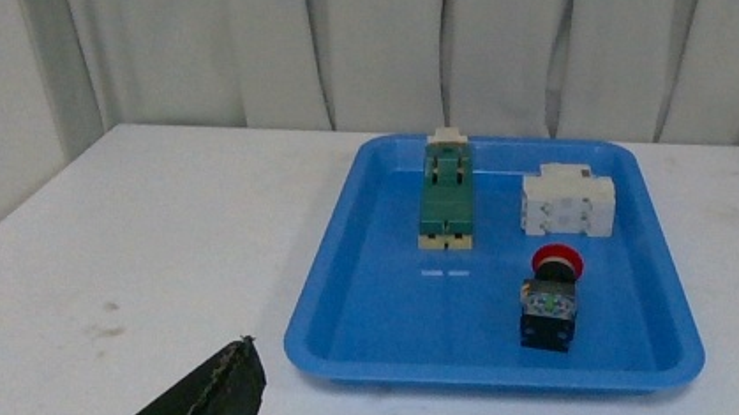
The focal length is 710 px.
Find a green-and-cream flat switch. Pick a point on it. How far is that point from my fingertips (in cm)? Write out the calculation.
Where the fingertips would meet: pixel (534, 348), depth ≈ 10.2 cm
Green-and-cream flat switch: pixel (447, 195), depth ≈ 59.0 cm
Forward = object depth - fingertip depth = 59.0 - 10.2 = 48.8 cm
Right of the fingertips ≈ -3.0 cm
Down from the fingertips ≈ -2.5 cm
Straight-line distance = √(forward² + right² + down²) = √(48.8² + (-3.0)² + (-2.5)²) = 49.0 cm
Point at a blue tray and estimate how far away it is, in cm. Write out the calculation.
Location: (373, 316)
Edge pixels: (318, 254), (676, 271)
Size in pixels = √((676 - 318)² + (271 - 254)²) = 358 px
Actual size ≈ 25.6 cm
Depth = focal length · actual size / size in pixels = 710 · 25.6 / 358 = 50.8 cm
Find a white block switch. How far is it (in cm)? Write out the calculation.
Location: (568, 202)
Edge pixels: (522, 198), (614, 201)
Size in pixels = √((614 - 522)² + (201 - 198)²) = 92 px
Actual size ≈ 7.5 cm
Depth = focal length · actual size / size in pixels = 710 · 7.5 / 92 = 57.9 cm
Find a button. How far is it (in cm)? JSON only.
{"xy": [551, 295], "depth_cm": 47.4}
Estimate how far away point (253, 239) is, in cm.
58.7
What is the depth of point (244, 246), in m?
0.577
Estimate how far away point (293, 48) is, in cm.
69.2
